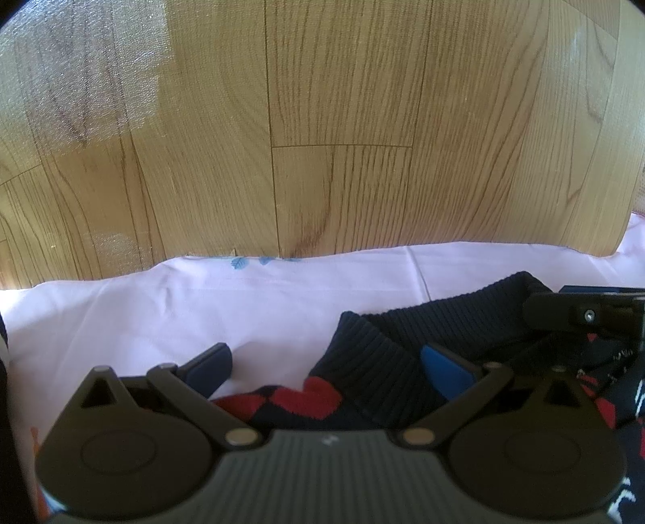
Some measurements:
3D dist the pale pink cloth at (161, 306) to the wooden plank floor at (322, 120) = 150 millimeters
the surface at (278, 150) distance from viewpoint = 162 millimeters
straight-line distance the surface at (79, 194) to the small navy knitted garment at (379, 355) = 221 millimeters
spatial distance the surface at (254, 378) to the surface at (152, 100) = 163 millimeters
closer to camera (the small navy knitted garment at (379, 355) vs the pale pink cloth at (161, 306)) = the small navy knitted garment
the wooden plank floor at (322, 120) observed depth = 152 millimeters
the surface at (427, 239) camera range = 219 millimeters
